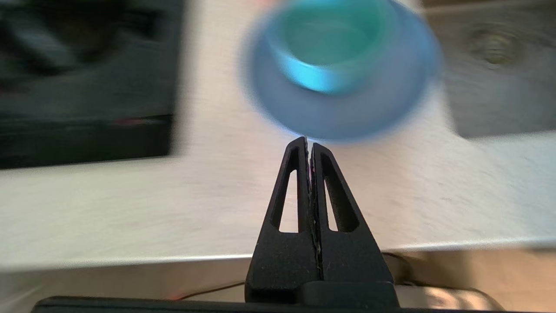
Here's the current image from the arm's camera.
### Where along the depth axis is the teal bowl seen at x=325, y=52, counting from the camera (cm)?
32.9 cm

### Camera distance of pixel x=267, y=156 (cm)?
30.7 cm

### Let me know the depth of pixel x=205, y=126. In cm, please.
32.7 cm

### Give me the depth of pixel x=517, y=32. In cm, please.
32.7 cm

